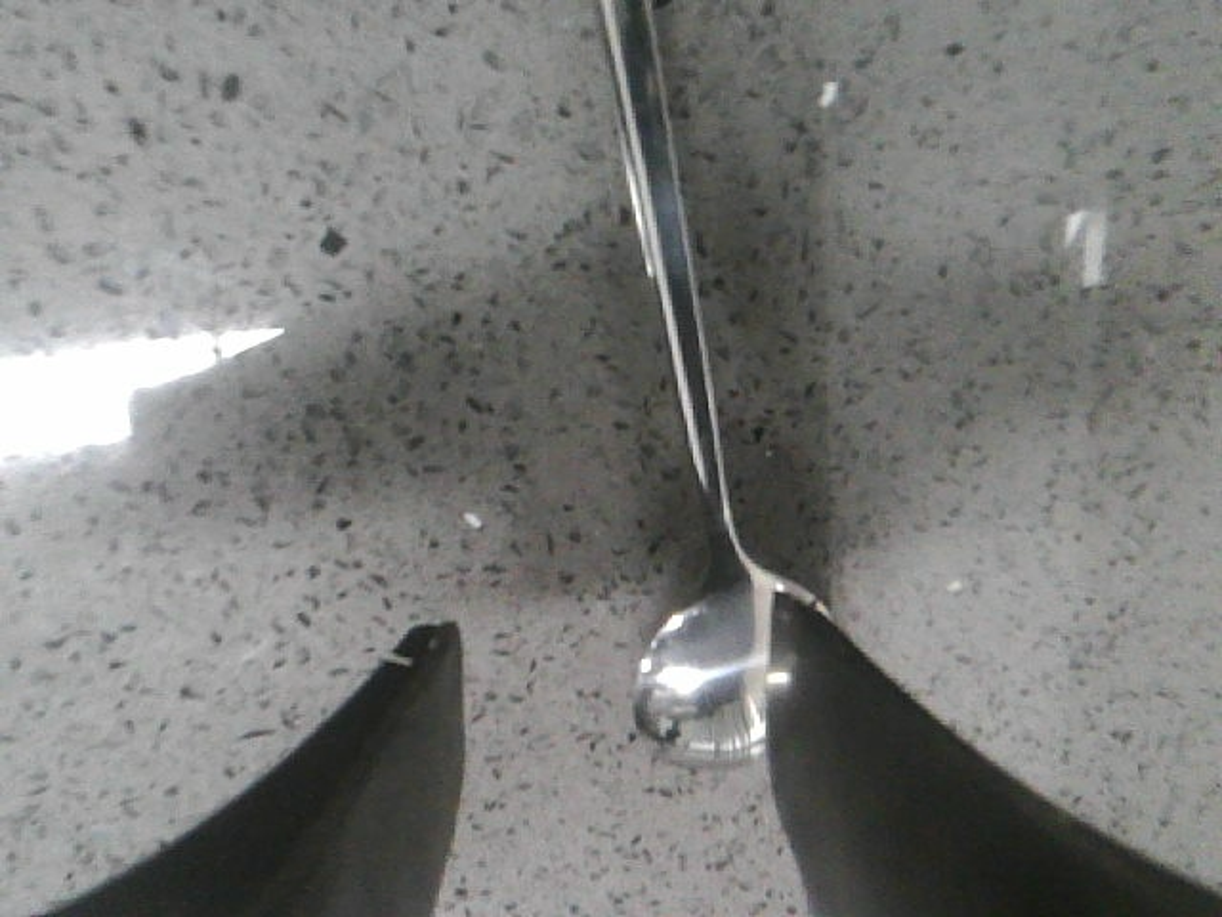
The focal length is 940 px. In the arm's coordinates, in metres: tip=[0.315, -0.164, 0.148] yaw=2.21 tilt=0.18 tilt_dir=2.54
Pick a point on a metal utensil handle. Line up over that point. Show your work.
Metal utensil handle: pixel (631, 33)
Where the gripper would land: (585, 564)
Offset right in the image ~ 0.008 m
Offset up in the image ~ 0.078 m
Image right, in the arm's axes = (cos(yaw), sin(yaw)) = (cos(2.21), sin(2.21)) = (-0.597, 0.803)
Image up, in the arm's axes = (-sin(yaw), cos(yaw)) = (-0.803, -0.597)
Move = offset right * image right + offset up * image up = 0.008 * (-0.597, 0.803) + 0.078 * (-0.803, -0.597) = (-0.067, -0.040) m
New position = tip + move = (0.315, -0.164) + (-0.067, -0.040) = (0.248, -0.204) m
Length of the move = sqrt((-0.067)**2 + (-0.040)**2) = 0.078 m
Lined up already (within 0.02 m)? 0.078 >= 0.02, so no
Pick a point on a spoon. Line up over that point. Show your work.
Spoon: pixel (707, 679)
Where the gripper would land: (585, 564)
Offset right in the image ~ 0.019 m
Offset up in the image ~ -0.021 m
Image right, in the arm's axes = (cos(yaw), sin(yaw)) = (cos(2.21), sin(2.21)) = (-0.597, 0.803)
Image up, in the arm's axes = (-sin(yaw), cos(yaw)) = (-0.803, -0.597)
Move = offset right * image right + offset up * image up = 0.019 * (-0.597, 0.803) + (-0.021) * (-0.803, -0.597) = (0.006, 0.028) m
New position = tip + move = (0.315, -0.164) + (0.006, 0.028) = (0.321, -0.136) m
Length of the move = sqrt(0.006**2 + 0.028**2) = 0.029 m
Lined up already (within 0.02 m)? 0.029 >= 0.02, so no
